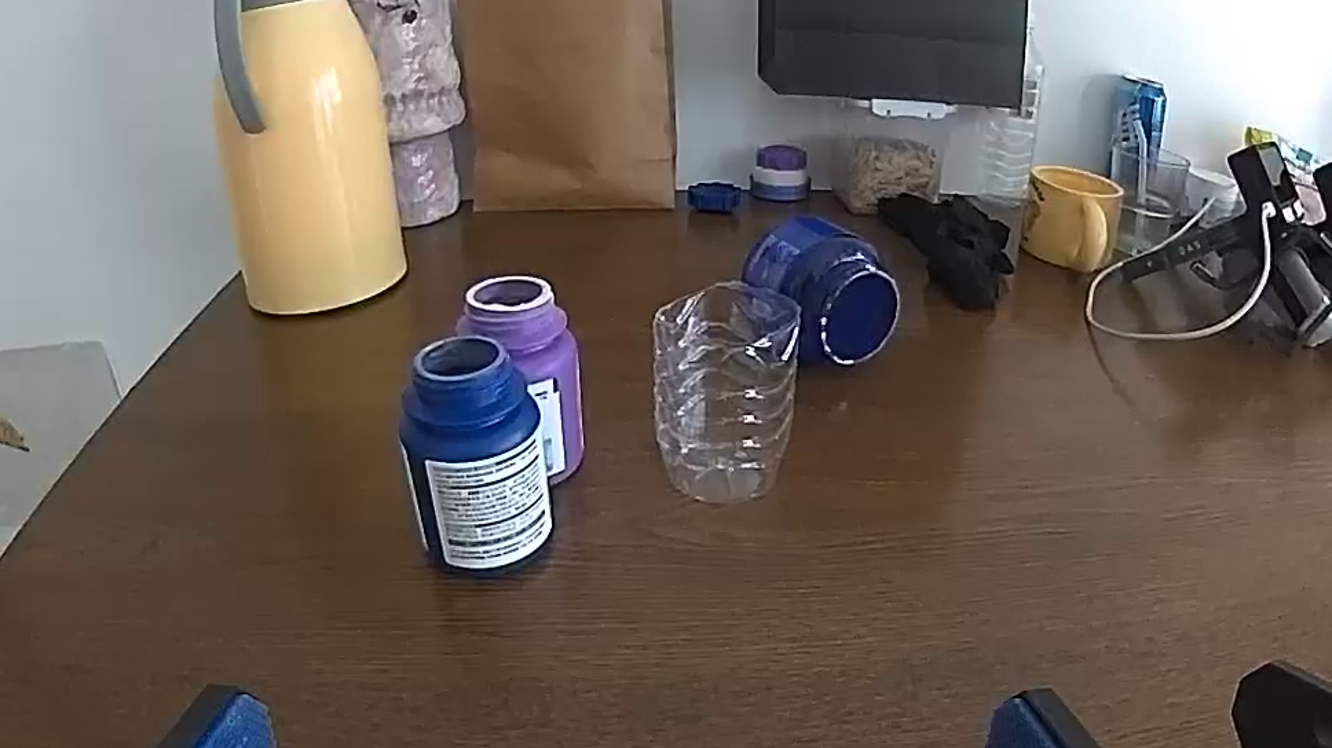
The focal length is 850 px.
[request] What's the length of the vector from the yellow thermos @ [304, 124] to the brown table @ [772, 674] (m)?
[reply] 0.497
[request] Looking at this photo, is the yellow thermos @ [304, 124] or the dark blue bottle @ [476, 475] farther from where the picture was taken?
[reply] yellow thermos
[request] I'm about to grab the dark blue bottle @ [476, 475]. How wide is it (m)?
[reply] 0.059
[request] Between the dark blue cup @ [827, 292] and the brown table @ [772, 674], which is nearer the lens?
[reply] brown table
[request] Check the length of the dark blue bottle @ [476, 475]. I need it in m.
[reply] 0.108
